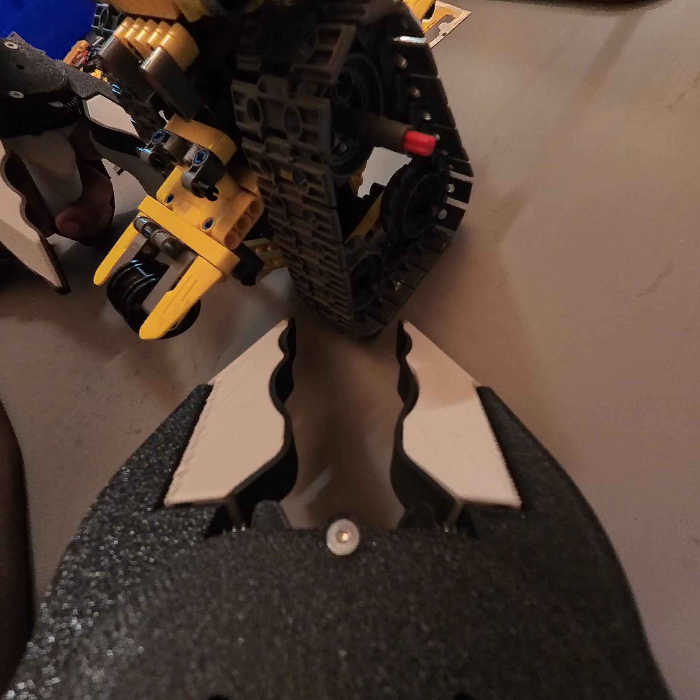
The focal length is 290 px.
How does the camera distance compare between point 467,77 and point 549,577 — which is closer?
point 549,577

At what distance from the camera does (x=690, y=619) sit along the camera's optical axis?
0.097 m

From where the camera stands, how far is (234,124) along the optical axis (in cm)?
10.7

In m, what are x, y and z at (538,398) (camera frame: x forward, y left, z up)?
(0.129, -0.083, -0.021)

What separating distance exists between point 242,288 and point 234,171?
9.1 centimetres

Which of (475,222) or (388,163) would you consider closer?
(475,222)

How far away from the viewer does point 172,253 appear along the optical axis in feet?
0.389

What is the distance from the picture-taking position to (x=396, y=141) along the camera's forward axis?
89mm

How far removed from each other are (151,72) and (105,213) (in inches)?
8.56

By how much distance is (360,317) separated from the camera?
0.515ft

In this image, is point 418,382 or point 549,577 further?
point 418,382

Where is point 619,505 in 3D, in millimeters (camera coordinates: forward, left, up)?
(110, -101, -58)

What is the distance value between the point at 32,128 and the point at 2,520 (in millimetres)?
253

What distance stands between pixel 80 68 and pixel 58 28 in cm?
8.2

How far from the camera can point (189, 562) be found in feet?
0.159

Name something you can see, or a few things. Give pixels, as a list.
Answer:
- track (352, 295)

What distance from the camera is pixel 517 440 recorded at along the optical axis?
0.075m

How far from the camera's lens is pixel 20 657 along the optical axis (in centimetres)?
16.6
